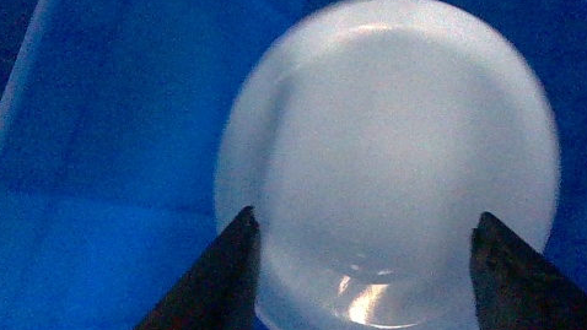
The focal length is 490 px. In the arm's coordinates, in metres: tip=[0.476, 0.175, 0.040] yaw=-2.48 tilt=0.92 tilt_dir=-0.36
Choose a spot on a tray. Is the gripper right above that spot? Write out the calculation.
Tray: pixel (389, 162)
Spot straight below the gripper: (530, 223)
Gap right in the picture ≈ -0.075 m
Gap up in the picture ≈ 0.033 m
Picture right, in the arm's axes = (cos(yaw), sin(yaw)) = (cos(-2.48), sin(-2.48)) = (-0.789, -0.614)
Picture up, in the arm's axes = (-sin(yaw), cos(yaw)) = (0.614, -0.789)
Move = gap right × picture right + gap up × picture up = -0.075 × (-0.789, -0.614) + 0.033 × (0.614, -0.789) = (0.079, 0.020) m
New position = tip + move = (0.476, 0.175) + (0.079, 0.020) = (0.555, 0.195) m
Distance to move = √(0.079² + 0.020²) = 0.081 m
Lined up (within 0.02 m)? 0.081 ≥ 0.02, so no
